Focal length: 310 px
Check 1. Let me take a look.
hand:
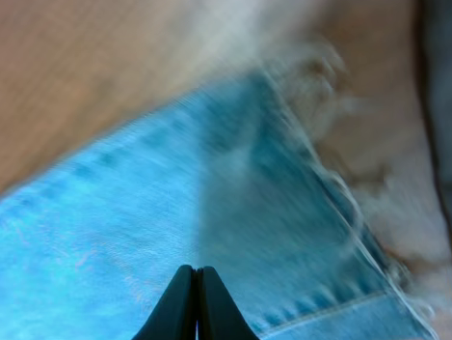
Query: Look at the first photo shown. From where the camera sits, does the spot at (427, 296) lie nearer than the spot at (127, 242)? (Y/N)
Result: Y
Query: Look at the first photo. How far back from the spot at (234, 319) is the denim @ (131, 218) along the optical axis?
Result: 87 mm
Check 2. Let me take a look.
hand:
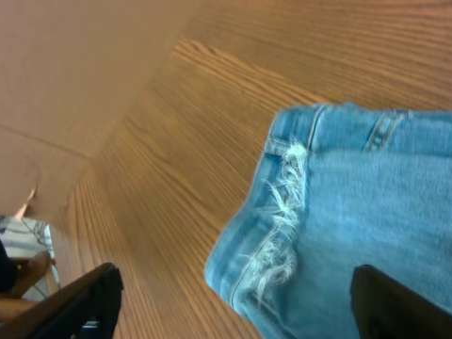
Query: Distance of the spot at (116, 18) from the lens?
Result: 483 mm
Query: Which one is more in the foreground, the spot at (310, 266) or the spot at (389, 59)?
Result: The spot at (310, 266)
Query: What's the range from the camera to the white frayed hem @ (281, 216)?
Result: 239 mm
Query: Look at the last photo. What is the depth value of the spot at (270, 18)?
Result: 391 mm
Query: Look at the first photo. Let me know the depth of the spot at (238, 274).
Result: 148 mm
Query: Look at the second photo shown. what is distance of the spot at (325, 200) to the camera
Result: 225 mm
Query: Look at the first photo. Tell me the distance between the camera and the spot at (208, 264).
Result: 150 mm
